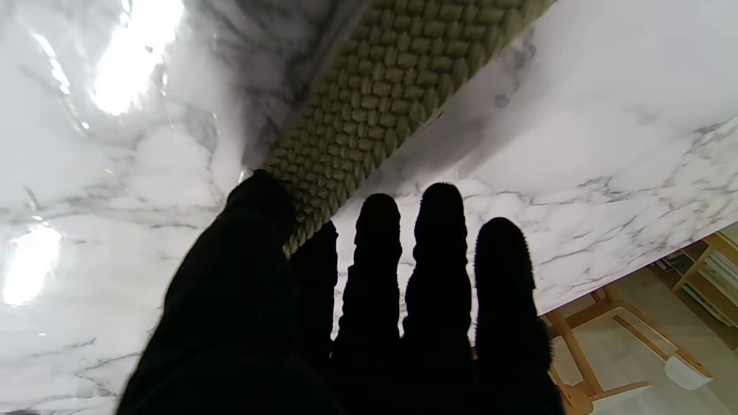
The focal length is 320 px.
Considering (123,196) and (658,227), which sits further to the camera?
(658,227)

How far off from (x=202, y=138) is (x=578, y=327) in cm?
70.3

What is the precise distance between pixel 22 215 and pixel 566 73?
202 mm

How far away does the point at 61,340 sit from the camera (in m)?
0.169

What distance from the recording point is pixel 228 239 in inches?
2.74

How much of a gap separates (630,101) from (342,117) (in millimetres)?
141

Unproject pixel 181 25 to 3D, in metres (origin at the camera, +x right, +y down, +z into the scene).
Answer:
(-0.044, -0.048, 0.076)

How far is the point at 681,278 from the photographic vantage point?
21.71 inches

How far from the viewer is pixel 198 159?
0.106 m

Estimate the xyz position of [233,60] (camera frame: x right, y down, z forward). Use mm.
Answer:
(-35, -44, 86)

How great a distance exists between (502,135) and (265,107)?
10.0 centimetres

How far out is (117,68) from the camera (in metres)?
0.079

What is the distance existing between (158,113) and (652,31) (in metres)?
0.174

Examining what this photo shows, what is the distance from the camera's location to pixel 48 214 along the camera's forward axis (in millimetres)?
106

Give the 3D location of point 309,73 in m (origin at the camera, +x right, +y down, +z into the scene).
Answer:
(-0.016, -0.044, 0.093)

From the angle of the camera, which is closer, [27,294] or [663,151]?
[27,294]

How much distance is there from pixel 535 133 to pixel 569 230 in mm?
133

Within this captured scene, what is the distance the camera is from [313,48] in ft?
0.290

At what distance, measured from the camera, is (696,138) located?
18.5 cm

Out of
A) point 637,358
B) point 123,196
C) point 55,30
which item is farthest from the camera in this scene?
point 637,358

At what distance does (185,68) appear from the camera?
0.275 feet

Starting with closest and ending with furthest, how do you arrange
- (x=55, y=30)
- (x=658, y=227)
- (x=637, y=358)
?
(x=55, y=30)
(x=658, y=227)
(x=637, y=358)

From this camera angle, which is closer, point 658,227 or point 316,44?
point 316,44
